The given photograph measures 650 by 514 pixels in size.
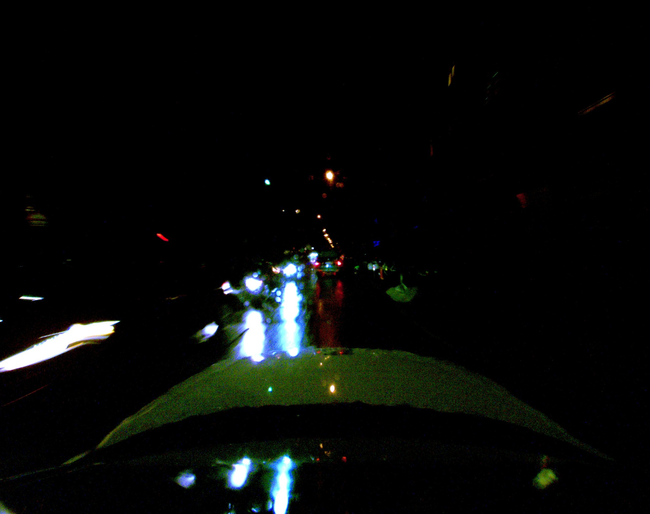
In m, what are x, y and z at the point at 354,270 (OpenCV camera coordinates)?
(1.73, 0.99, 16.73)

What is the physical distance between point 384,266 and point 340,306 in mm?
8249

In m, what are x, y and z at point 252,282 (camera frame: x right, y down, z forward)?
(-2.45, 0.86, 7.79)

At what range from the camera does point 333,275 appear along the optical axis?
655 inches

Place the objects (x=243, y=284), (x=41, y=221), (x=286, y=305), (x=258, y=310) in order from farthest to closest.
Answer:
(x=41, y=221) → (x=243, y=284) → (x=286, y=305) → (x=258, y=310)

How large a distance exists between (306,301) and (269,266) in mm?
2413

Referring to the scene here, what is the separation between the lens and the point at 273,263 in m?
9.25

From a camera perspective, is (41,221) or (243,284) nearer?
(243,284)

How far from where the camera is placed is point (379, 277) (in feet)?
42.9

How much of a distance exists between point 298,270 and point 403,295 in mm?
8611

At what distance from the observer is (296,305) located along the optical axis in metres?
7.03

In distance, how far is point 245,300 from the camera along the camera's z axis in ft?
24.7

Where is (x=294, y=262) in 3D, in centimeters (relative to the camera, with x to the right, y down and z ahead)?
(-210, 43, 1463)

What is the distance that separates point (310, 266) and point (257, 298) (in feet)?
29.3

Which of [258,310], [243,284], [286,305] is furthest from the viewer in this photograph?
[243,284]

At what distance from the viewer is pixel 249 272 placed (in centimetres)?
790

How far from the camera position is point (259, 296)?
323 inches

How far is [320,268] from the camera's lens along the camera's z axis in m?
16.6

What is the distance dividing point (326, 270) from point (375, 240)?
33.1 m

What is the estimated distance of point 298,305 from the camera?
7093 mm

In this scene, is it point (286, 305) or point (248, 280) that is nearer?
point (286, 305)

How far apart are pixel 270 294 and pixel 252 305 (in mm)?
1642
